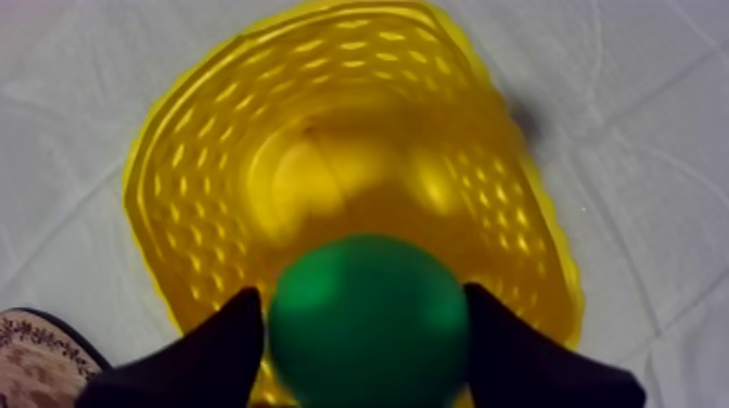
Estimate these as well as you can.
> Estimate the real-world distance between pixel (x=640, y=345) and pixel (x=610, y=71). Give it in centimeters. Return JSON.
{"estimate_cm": 20.6}
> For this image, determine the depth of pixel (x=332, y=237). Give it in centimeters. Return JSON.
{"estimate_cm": 27.4}
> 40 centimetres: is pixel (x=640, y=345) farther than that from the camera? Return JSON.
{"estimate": false}
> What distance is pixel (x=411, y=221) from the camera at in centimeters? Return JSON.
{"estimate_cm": 27.1}
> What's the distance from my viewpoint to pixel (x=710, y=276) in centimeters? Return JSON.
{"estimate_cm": 25.6}
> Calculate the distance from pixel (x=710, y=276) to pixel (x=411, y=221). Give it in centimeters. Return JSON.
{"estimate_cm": 24.9}
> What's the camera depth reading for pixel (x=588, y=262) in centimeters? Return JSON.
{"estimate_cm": 26.5}
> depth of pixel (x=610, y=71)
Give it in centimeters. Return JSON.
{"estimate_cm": 26.3}
